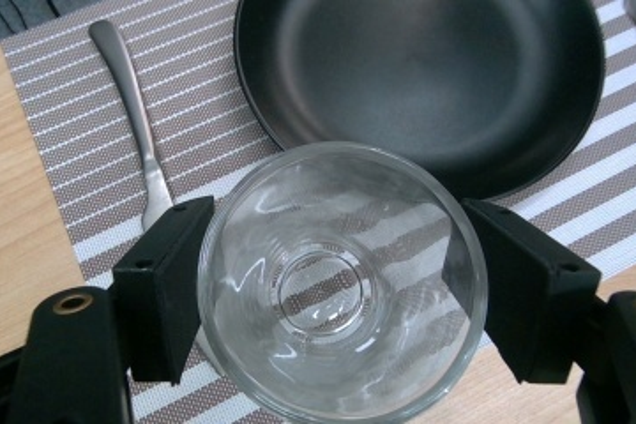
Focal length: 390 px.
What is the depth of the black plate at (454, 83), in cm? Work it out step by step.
Physical size ~ 19.2 cm
Edges: (249, 98), (598, 98)
Size in pixels = 598 - 249 = 349 px
Depth = focal length * physical size / size in pixels = 390 * 19.2 / 349 = 21.5 cm
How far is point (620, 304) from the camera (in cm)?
6.5
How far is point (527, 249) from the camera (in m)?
0.08
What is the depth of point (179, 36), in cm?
24.7
